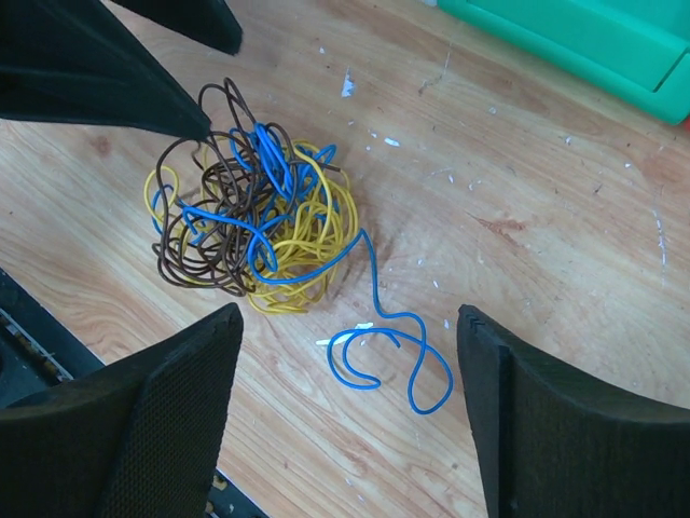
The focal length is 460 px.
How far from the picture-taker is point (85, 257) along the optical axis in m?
0.315

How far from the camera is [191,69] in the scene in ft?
0.968

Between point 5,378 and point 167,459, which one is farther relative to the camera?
point 5,378

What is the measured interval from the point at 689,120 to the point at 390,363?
0.562 feet

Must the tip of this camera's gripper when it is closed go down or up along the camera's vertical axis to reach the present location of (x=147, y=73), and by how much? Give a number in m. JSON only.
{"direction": "up", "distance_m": 0.083}

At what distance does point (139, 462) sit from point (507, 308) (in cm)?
18.4

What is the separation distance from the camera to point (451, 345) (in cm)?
23.3

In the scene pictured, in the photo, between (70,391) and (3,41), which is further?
(3,41)

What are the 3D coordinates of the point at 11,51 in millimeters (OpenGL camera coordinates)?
(-110, 69, -157)

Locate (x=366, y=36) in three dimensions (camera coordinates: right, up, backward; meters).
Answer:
(0.012, 0.125, -0.257)

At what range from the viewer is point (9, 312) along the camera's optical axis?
344mm

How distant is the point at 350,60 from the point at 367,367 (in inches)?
6.68

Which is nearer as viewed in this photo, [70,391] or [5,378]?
[70,391]

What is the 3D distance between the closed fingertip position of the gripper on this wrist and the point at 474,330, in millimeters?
43

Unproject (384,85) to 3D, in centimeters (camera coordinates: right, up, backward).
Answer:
(2.2, 9.5, -25.2)

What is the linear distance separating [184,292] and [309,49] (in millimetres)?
163

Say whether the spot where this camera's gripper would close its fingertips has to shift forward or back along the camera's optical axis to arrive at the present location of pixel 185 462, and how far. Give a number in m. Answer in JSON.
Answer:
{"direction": "back", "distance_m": 0.045}

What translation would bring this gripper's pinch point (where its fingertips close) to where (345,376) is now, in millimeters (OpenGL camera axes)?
(-1, -44, -102)

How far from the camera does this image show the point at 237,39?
218 mm

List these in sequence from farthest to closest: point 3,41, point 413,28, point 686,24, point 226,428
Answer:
1. point 226,428
2. point 413,28
3. point 686,24
4. point 3,41

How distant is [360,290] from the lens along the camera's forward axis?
0.821ft

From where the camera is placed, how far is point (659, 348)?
0.202 meters

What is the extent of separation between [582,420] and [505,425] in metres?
0.036

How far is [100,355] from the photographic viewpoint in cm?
30.6

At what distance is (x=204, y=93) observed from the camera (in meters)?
0.291

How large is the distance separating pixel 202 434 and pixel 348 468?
0.155 meters

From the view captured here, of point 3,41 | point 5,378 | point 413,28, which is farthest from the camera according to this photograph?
point 5,378
